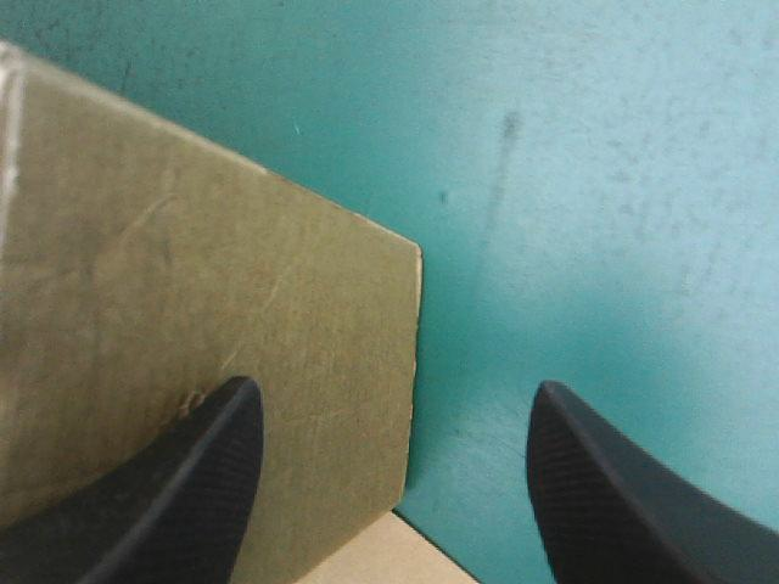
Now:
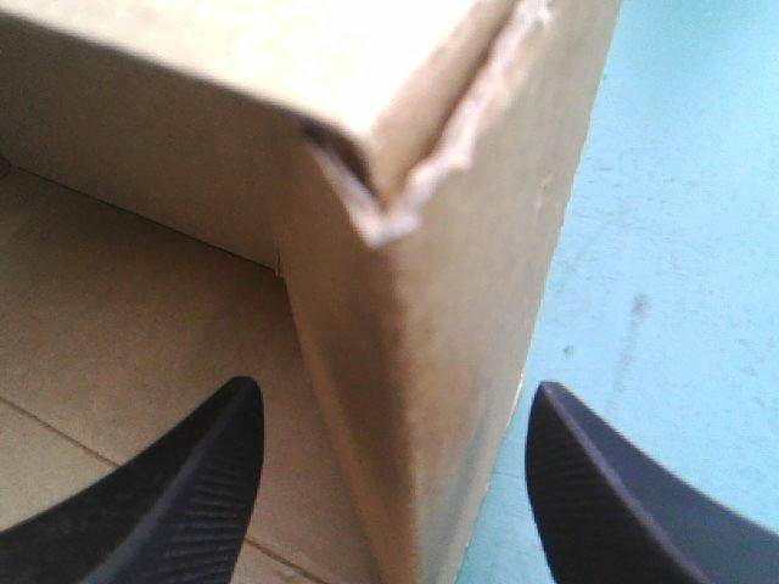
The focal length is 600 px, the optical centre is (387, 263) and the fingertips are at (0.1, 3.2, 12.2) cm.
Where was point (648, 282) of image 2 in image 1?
[519, 94]
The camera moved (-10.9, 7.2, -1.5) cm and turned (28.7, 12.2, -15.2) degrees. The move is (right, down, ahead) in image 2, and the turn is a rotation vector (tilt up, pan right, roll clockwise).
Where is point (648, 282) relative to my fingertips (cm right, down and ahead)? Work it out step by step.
Match in image 1: (519, 94)
Lens distortion: small
Corrected for the turn = (519, 94) rotated by (-28.7, -12.2, 15.2) degrees = (386, 422)
Parallax in x = 386 − 648 = -262 px
Pixels from centre = 386 − 387 = -1 px
Depth = (focal length × move right − pixels from centre × move ahead) / parallax = (600 × (-10.9) − (-1) × (-1.5)) / (-262) = (-6540 − 1.5) / (-262) = -6541.5 / (-262) = 25.0 cm
Right of the camera ≈ 10.7 cm
Down from the camera ≈ 0.8 cm
From the fingertips = (right, down, depth) − fingertips = (10.7, 0.8, 25.0) − (0.1, 3.2, 12.2) = (10.6, -2.4, 12.8) cm
Would closing now pinch that exact spot? no
